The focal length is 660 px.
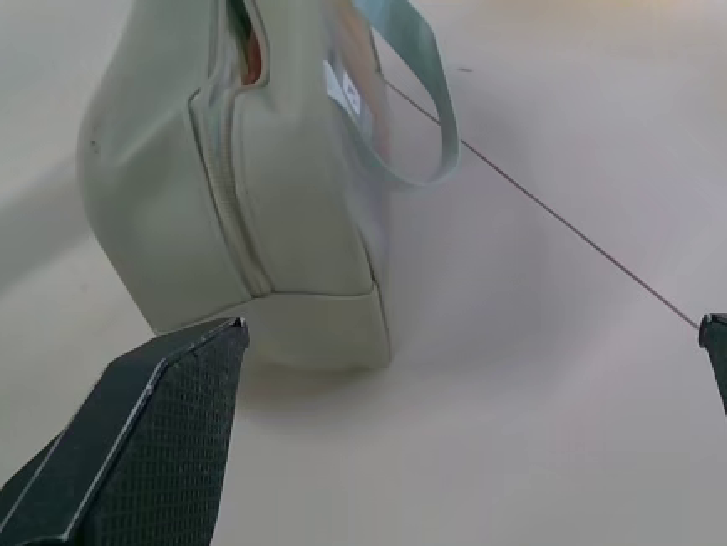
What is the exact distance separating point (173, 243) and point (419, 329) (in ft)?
0.405

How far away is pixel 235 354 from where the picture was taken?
0.327 ft

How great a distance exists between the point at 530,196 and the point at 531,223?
0.023m

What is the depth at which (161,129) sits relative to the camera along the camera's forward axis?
0.240m

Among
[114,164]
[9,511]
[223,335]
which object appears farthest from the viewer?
[114,164]

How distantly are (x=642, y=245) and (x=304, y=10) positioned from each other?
0.658 feet

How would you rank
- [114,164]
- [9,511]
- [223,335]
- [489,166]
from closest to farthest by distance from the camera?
[9,511] < [223,335] < [114,164] < [489,166]

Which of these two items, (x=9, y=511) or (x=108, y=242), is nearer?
(x=9, y=511)

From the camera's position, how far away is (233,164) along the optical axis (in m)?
0.238

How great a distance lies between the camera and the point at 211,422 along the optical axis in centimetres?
8.8

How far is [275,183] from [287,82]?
0.036 metres

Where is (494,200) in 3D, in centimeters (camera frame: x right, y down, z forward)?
(7.4, -4.1, 36.8)

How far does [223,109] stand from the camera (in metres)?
0.238

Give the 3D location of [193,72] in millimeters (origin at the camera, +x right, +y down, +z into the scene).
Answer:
(-61, -72, 244)

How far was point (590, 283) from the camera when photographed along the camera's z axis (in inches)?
12.56

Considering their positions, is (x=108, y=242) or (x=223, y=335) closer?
(x=223, y=335)

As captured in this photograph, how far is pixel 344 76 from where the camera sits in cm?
26.9

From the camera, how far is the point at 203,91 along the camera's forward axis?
24.1cm

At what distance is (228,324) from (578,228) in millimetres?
279

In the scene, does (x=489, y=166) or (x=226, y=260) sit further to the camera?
(x=489, y=166)

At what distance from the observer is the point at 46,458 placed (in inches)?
2.59

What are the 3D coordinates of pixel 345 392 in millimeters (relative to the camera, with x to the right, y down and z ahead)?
(-8, 56, 306)

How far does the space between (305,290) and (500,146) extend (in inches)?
7.38
